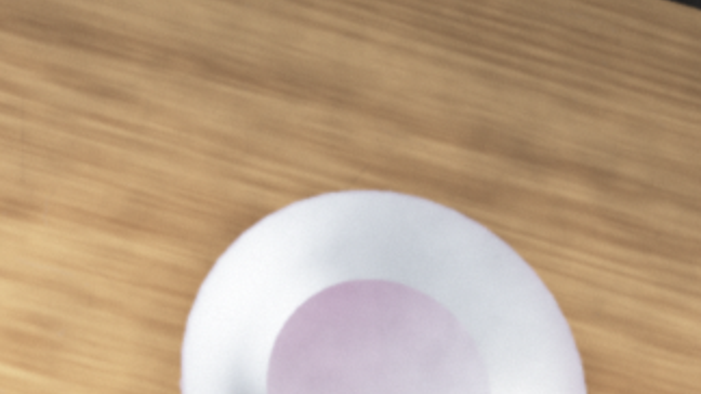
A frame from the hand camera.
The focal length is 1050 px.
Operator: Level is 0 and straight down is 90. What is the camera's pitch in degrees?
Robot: 59
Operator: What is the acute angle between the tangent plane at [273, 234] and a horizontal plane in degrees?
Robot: 27
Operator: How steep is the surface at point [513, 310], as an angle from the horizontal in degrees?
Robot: 27
